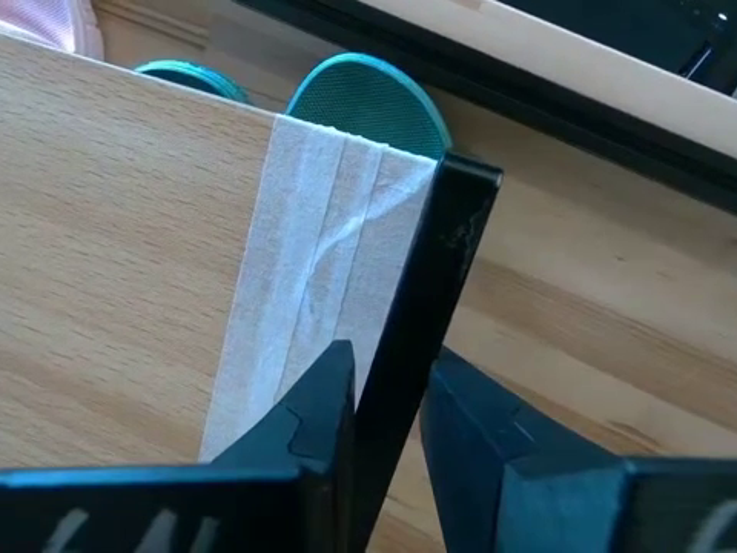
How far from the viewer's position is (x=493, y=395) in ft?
0.257

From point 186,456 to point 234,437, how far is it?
2.0 cm

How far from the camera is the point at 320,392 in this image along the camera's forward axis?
0.078m

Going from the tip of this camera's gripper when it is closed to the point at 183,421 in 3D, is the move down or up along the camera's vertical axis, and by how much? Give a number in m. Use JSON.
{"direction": "down", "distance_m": 0.025}

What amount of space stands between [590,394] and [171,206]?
239 mm

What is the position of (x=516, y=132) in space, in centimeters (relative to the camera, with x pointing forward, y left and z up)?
(24.7, -7.2, 7.0)

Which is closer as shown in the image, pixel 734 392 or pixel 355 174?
pixel 355 174

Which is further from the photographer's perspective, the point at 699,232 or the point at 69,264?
the point at 699,232

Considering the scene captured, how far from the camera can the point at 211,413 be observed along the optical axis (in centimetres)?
14.3

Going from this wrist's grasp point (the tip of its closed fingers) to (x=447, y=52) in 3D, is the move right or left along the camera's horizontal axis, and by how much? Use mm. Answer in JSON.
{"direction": "right", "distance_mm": 31}

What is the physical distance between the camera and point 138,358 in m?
0.144

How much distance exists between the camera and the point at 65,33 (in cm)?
25.6

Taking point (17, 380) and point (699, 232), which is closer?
point (17, 380)

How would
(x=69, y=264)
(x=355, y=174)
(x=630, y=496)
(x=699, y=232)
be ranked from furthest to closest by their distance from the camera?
(x=699, y=232)
(x=69, y=264)
(x=355, y=174)
(x=630, y=496)

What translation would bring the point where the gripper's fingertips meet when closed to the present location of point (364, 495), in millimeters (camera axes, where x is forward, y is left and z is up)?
(-8, 6, -26)

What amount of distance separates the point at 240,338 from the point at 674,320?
22.5 centimetres

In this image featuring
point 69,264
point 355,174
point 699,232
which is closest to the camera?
point 355,174

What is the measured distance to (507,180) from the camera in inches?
9.99

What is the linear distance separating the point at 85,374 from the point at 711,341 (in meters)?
0.281

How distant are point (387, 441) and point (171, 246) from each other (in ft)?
0.262

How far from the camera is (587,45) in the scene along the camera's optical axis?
222 mm

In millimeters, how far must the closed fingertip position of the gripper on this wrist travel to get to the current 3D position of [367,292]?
22

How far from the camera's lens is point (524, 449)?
6.2 centimetres

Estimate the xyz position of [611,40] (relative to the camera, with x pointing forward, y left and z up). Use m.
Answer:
(0.230, -0.110, 0.107)

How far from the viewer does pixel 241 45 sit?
0.260 meters

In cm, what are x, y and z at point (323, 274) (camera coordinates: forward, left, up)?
(12.6, 1.2, 0.1)

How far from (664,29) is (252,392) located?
23.3 cm
